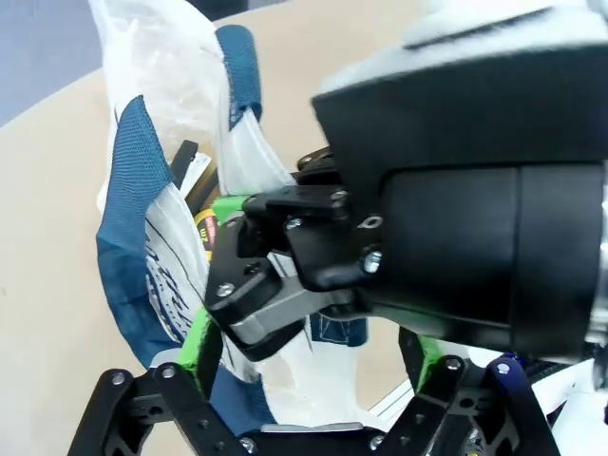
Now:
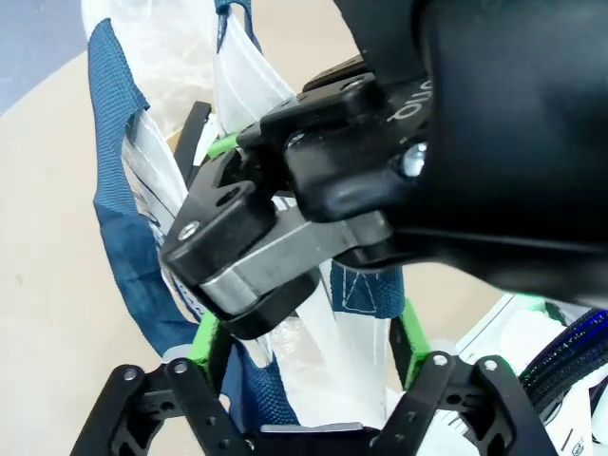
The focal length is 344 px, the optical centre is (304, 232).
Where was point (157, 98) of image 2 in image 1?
hidden
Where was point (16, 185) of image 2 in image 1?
[6, 201]
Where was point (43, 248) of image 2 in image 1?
[29, 264]
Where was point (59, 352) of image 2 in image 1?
[38, 365]
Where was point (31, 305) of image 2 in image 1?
[14, 317]
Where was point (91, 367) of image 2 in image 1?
[69, 380]
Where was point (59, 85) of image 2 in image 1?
[54, 109]
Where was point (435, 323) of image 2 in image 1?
[391, 354]
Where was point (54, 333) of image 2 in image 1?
[35, 346]
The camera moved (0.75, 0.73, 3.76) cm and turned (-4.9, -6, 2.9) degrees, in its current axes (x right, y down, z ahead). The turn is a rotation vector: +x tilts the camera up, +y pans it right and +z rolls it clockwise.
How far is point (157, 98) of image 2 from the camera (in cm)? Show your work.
Same point in image 1: hidden, so can't triangulate
Depth ≈ 34.7 cm
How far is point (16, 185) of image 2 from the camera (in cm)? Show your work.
Same point in image 1: (6, 201)
Lens distortion: too large to triangulate
Depth ≈ 30.3 cm
